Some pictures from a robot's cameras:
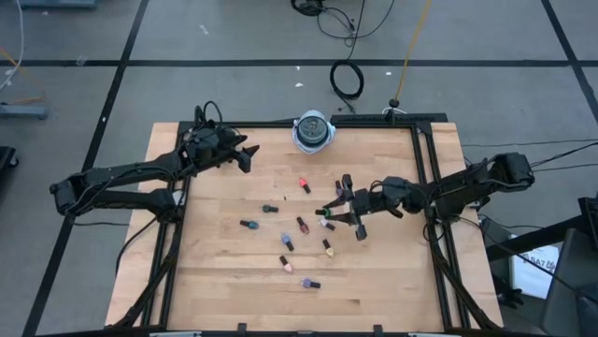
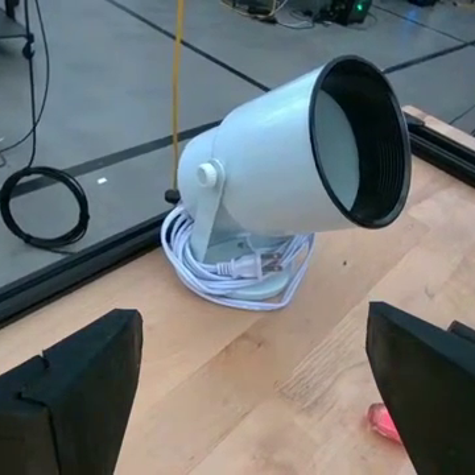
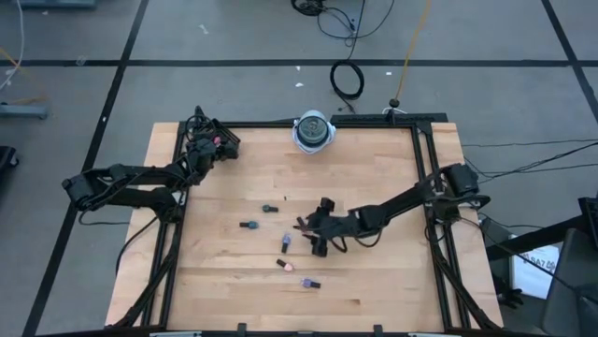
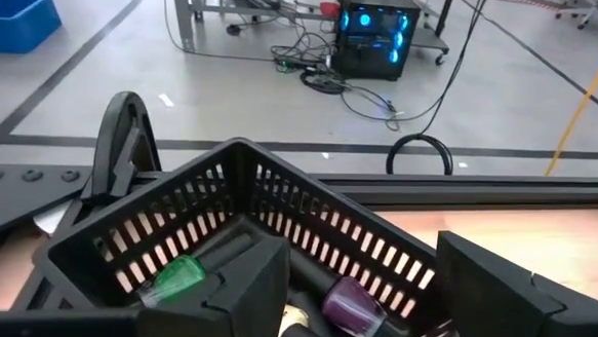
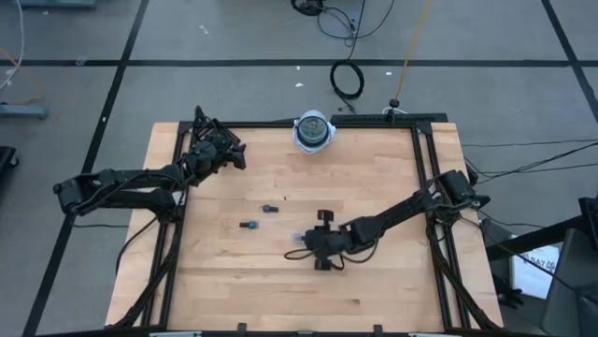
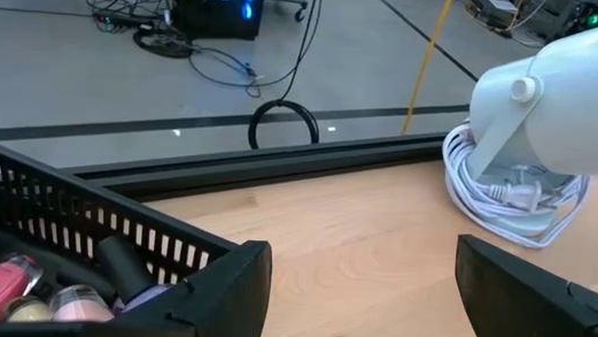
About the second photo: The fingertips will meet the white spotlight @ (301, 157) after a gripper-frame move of 4 centimetres to the right, 2 centimetres up and 15 centimetres forward.
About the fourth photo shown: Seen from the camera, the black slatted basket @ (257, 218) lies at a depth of 21 centimetres.
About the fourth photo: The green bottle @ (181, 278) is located 11 centimetres from the end effector's fingertips.
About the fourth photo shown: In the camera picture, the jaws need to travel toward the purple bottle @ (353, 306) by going down.
